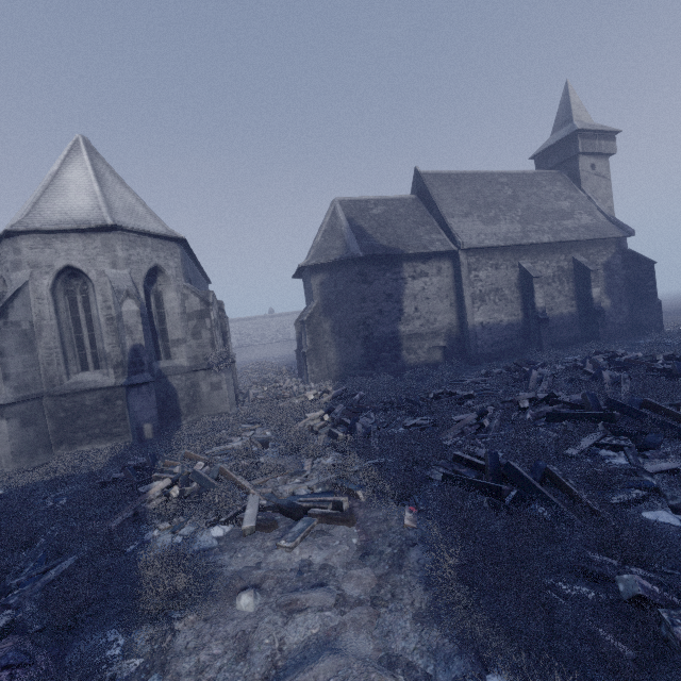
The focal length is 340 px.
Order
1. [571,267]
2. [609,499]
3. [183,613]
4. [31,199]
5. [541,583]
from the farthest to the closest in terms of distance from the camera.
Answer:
[571,267]
[31,199]
[609,499]
[183,613]
[541,583]

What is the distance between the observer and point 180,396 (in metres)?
13.1

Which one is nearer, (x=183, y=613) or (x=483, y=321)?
(x=183, y=613)

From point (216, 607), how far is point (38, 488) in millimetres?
6622

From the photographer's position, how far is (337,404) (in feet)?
40.5

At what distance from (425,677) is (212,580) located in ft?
8.84

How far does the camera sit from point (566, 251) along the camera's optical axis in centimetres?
2219

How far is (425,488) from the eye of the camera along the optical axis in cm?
561

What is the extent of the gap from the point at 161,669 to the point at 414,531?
10.6 ft

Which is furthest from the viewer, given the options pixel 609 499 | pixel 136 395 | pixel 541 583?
pixel 136 395

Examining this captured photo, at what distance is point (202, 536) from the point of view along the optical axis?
548 cm

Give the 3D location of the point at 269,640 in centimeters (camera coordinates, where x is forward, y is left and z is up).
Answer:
(343, 71, -302)

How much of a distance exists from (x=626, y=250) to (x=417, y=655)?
94.9 ft

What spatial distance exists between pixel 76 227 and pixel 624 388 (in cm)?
1736

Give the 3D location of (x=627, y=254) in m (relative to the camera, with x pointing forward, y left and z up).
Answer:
(23.19, -19.53, 5.83)

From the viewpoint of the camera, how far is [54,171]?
12.4m

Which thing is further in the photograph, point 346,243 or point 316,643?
point 346,243

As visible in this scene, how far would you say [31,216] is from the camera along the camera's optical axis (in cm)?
1115

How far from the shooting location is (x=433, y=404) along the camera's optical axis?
34.9 ft

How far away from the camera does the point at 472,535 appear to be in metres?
4.28

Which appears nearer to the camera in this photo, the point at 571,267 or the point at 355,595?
the point at 355,595

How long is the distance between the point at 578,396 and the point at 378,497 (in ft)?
20.5

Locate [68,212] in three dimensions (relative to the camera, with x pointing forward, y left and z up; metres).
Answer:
(11.53, 9.21, 4.34)
